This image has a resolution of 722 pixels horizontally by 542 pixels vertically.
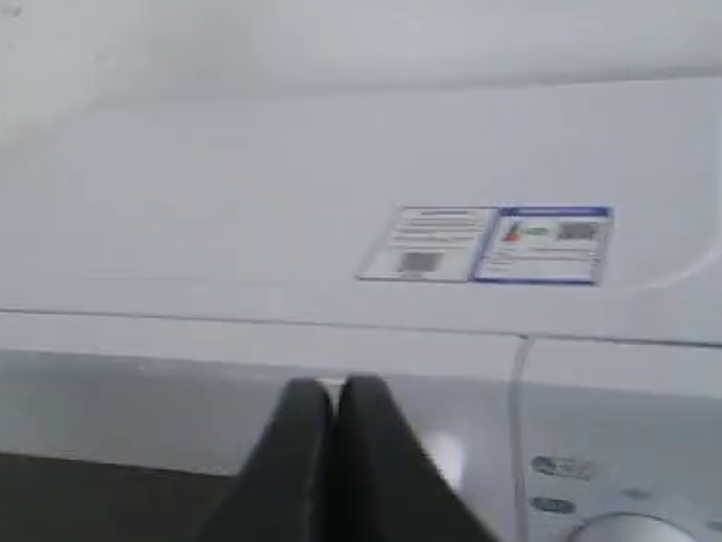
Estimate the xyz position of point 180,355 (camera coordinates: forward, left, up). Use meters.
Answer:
(0.340, 0.064, -0.030)

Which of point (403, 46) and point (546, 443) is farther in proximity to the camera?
point (403, 46)

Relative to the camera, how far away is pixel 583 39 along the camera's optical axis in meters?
0.54

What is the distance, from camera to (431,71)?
57.4 cm

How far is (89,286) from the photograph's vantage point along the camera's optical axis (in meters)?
0.40

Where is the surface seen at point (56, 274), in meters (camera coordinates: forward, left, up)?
(0.420, 0.135, -0.002)

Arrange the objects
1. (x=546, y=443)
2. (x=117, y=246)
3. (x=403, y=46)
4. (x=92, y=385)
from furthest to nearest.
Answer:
(x=403, y=46) → (x=117, y=246) → (x=92, y=385) → (x=546, y=443)

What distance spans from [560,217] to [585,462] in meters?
0.12

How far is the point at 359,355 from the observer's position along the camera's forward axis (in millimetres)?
320

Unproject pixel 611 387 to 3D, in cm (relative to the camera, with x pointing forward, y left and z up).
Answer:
(28.4, -7.4, -3.4)

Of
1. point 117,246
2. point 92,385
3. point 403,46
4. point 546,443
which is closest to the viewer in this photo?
point 546,443

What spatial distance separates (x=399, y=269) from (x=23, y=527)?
211mm

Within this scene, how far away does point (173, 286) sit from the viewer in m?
0.39

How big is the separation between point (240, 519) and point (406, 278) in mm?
279

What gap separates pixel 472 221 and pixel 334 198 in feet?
0.26

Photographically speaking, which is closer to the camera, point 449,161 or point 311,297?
point 311,297

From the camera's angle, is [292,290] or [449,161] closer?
[292,290]

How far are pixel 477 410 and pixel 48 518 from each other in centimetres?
21.9

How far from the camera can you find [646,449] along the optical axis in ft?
0.94

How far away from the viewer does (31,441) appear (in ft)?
1.27

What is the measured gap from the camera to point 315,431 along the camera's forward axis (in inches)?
3.95

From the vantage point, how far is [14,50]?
0.66m

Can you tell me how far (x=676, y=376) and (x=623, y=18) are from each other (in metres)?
0.30
